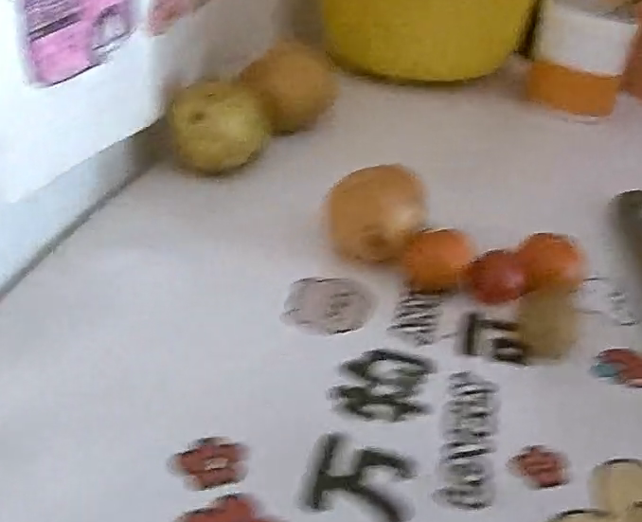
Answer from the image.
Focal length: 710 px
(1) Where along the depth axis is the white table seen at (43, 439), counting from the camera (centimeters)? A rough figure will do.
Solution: around 21 cm
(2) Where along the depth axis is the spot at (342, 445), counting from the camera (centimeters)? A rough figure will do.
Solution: around 22 cm
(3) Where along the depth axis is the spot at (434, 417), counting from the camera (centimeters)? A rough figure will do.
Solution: around 24 cm
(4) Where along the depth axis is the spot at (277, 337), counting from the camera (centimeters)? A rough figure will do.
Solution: around 27 cm
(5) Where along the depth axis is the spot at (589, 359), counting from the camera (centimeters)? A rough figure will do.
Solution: around 27 cm
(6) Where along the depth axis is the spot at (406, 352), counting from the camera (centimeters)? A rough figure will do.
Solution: around 27 cm
